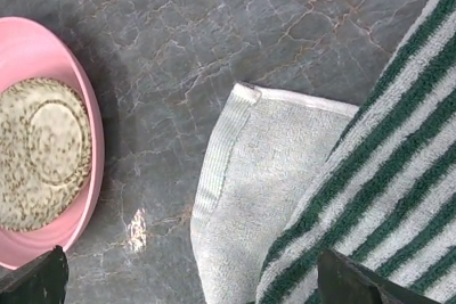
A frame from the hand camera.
Operator: Along the approach direction, how far is the striped cloth at 405,268 past the fingertips? No need to be exact.
Robot: 3 cm
Operator: Need the left-right offset of the striped cloth at 405,268 wrt the fingertips. No need to be exact.
Robot: 10 cm to the right
